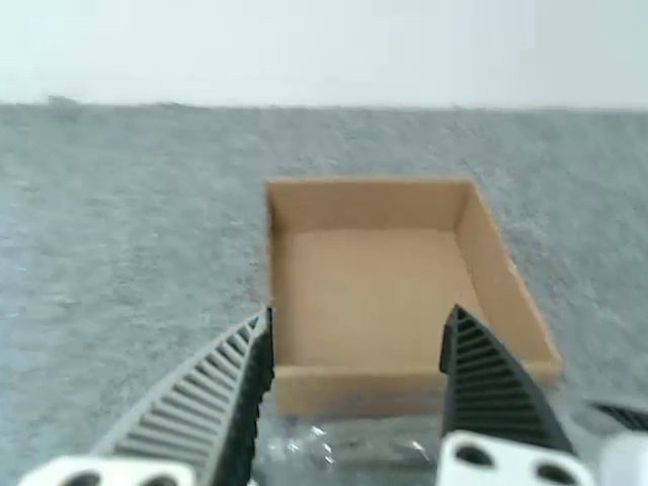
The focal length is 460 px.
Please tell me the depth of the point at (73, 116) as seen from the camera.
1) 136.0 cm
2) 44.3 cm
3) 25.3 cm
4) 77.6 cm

2

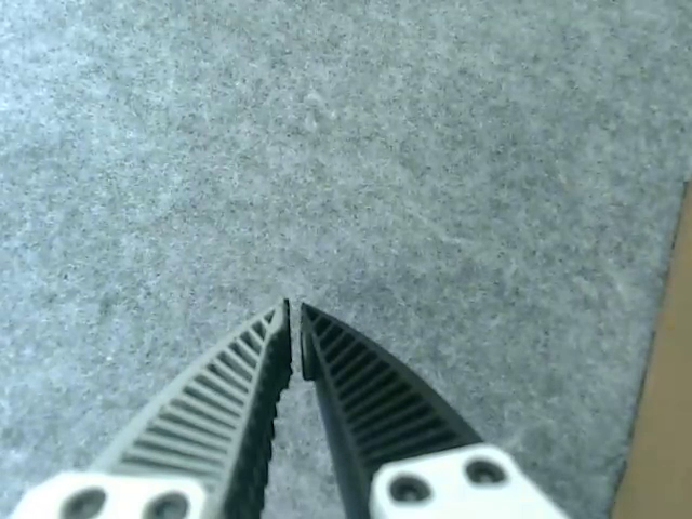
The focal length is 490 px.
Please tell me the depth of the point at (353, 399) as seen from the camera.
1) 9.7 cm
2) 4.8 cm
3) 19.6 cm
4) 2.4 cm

1

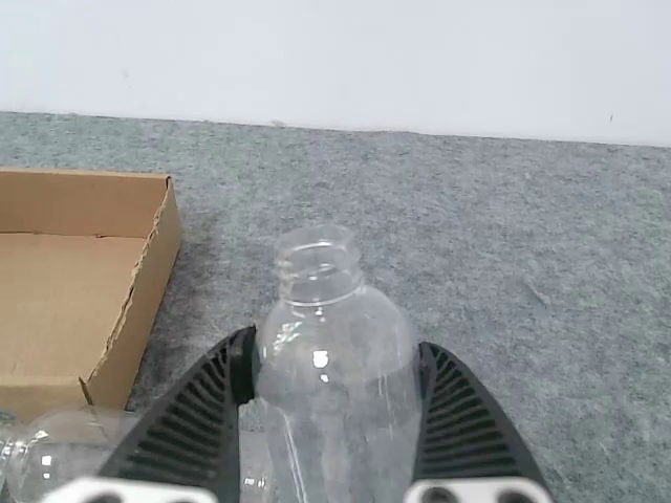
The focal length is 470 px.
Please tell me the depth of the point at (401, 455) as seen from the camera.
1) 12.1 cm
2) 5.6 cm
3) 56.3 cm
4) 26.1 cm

1

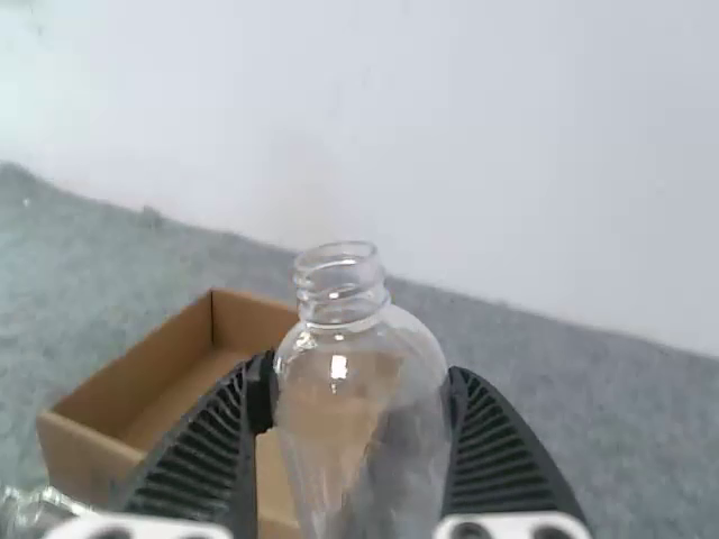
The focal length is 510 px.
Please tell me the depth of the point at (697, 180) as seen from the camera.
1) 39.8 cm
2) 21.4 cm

1

